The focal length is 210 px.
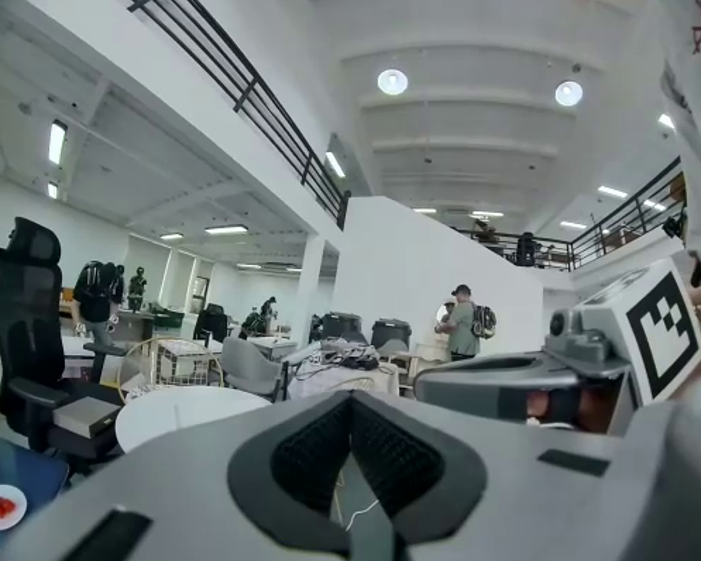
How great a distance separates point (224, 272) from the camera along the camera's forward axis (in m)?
6.525

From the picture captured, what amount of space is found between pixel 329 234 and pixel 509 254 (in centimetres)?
498.0

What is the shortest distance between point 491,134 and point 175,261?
940.8cm

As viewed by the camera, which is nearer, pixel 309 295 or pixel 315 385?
pixel 315 385

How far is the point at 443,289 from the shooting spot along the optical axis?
3.680m

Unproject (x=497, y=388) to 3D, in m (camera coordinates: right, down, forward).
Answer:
(0.086, 0.063, 0.102)

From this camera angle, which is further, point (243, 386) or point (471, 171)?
point (471, 171)

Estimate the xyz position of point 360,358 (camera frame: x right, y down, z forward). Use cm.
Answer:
(7.4, 58.4, 152.4)

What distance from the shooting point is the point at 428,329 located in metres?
3.560

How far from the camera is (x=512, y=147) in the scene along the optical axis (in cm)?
451.4

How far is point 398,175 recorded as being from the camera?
6.786 m

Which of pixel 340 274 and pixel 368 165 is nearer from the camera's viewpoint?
pixel 340 274

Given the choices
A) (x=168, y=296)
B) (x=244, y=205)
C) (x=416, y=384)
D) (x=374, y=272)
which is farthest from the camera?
(x=168, y=296)

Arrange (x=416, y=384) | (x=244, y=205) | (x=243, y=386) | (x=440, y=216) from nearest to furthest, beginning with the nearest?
1. (x=416, y=384)
2. (x=243, y=386)
3. (x=244, y=205)
4. (x=440, y=216)

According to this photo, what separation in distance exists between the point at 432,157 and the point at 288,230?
4.810 metres

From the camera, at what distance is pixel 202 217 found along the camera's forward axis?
392.0 cm

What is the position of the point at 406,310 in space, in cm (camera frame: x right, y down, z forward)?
(101.6, 54.4, 373.6)

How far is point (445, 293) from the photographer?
3.655 metres

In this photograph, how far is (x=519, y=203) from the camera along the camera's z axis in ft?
21.683

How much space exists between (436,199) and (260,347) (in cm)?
780.6

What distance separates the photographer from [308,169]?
10.838ft

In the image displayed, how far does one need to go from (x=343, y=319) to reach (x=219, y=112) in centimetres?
303.5

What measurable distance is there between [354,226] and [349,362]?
3.434 meters
